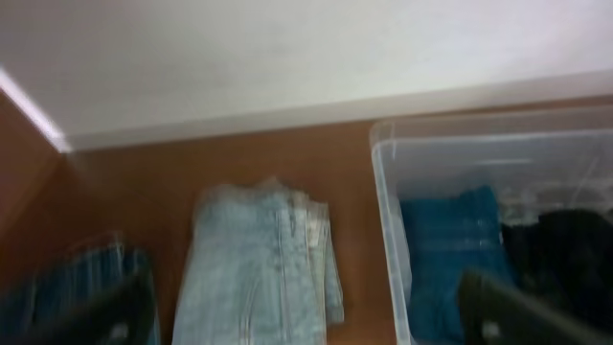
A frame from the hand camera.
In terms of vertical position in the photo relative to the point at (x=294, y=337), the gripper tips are further up.
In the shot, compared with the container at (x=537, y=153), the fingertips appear lower.
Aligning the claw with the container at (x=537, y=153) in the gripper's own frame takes 30.5cm right and 8.4cm down.
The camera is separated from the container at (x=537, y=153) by 40.8cm.
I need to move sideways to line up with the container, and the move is 30.5cm right.
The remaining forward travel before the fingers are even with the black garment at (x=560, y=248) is 22.3cm.
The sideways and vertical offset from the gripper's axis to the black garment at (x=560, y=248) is 30.6cm right and 17.2cm down.
